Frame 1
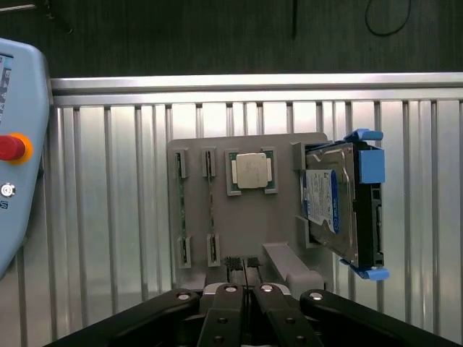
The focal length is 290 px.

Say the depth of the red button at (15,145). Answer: about 314 mm
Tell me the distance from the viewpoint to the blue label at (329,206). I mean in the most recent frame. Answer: about 277 mm
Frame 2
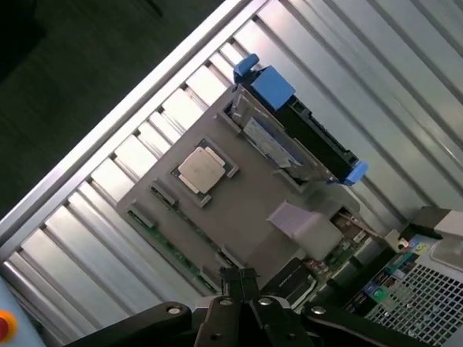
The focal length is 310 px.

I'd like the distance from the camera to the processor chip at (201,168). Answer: about 354 mm
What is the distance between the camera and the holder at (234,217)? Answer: about 369 mm
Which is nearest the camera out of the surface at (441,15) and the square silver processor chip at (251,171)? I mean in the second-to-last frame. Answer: the square silver processor chip at (251,171)
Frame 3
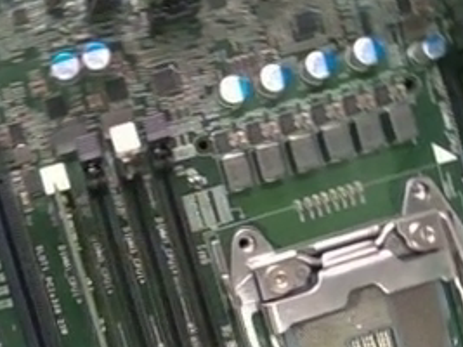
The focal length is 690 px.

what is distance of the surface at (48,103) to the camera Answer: about 203 mm
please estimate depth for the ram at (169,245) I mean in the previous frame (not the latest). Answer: about 354 mm
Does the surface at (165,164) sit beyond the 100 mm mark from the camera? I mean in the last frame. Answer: yes
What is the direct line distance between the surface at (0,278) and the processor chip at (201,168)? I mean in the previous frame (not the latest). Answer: about 257 mm
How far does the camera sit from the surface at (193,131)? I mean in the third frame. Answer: about 210 mm
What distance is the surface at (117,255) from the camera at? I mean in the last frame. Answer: about 199 mm
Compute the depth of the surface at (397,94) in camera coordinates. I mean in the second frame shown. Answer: about 390 mm
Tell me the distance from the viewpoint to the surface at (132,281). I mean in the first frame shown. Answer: about 373 mm
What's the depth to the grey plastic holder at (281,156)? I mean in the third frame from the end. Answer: about 371 mm
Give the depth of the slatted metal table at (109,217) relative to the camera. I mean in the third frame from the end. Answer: about 371 mm
